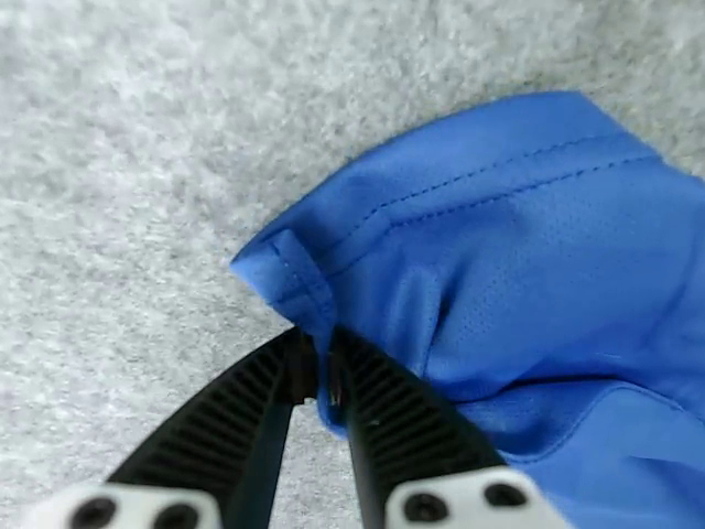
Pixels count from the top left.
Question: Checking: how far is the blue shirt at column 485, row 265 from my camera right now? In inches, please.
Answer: 5.2 in

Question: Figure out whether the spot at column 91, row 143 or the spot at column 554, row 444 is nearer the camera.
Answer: The spot at column 91, row 143

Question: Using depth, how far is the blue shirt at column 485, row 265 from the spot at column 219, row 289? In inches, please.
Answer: 2.9 in

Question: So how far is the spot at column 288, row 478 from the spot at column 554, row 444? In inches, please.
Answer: 4.2 in

